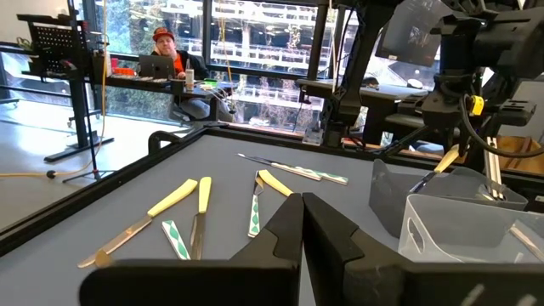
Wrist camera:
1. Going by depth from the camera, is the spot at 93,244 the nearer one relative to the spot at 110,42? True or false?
true
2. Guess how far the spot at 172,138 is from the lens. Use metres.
0.666 m
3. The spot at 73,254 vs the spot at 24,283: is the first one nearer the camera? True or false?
false
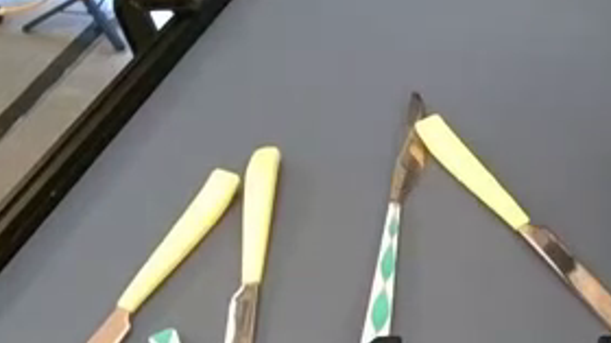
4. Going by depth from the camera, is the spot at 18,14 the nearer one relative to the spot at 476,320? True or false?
false
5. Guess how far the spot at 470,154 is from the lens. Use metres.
0.455 m
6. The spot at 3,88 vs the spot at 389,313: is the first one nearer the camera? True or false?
false
